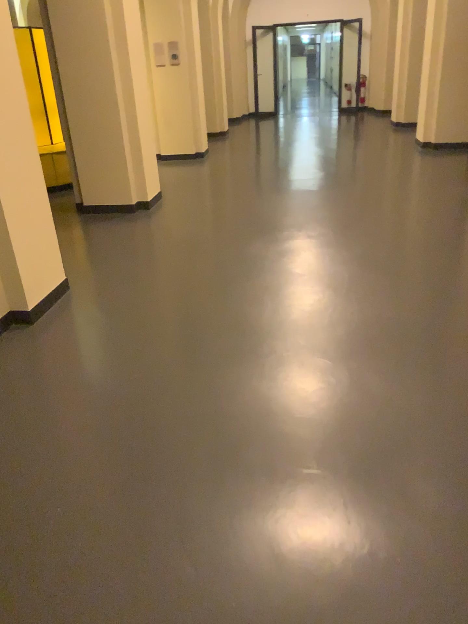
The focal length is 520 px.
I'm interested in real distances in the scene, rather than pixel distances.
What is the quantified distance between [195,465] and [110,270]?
91.5 inches

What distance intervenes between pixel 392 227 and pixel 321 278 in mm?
1324

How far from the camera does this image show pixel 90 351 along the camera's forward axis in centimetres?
283

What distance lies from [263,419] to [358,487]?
1.69 feet

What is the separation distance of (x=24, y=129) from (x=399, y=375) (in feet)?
8.11

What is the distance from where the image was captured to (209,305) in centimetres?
327

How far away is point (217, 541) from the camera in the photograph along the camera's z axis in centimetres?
163

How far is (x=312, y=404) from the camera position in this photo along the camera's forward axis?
7.40 feet

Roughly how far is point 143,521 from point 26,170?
2177 mm

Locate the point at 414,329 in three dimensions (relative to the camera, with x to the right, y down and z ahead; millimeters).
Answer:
(992, 131, 2816)

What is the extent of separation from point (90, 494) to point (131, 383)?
728 millimetres

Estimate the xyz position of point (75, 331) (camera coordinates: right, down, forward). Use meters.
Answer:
(-0.93, 0.16, 3.06)

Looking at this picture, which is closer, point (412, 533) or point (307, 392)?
point (412, 533)

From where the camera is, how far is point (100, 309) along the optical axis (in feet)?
10.9

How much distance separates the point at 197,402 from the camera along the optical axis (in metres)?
2.32

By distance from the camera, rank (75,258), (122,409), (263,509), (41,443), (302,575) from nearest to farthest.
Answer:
(302,575), (263,509), (41,443), (122,409), (75,258)

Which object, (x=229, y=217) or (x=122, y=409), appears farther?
(x=229, y=217)

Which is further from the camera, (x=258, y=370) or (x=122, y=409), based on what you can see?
(x=258, y=370)

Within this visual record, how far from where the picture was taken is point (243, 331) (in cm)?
292

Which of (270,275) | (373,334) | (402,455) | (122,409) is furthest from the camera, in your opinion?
(270,275)

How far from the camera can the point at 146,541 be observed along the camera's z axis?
1644 millimetres

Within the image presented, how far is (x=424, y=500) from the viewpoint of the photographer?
174 cm

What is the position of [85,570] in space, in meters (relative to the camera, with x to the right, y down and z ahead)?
(-0.45, 0.80, 1.56)
